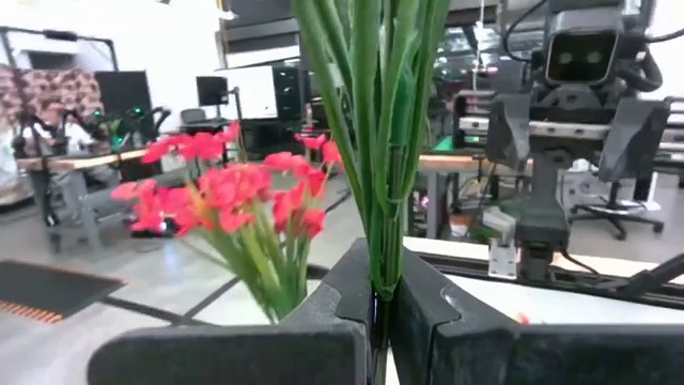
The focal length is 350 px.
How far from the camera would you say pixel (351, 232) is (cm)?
It's about 338 cm away.
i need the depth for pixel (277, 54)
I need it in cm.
Around 517 cm.
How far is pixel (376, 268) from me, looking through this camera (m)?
I'd estimate 0.08 m.
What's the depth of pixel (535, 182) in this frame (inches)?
About 24 in from the camera.
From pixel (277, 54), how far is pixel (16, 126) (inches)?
Estimated: 126 in.
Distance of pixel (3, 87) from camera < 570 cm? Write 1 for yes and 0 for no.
1
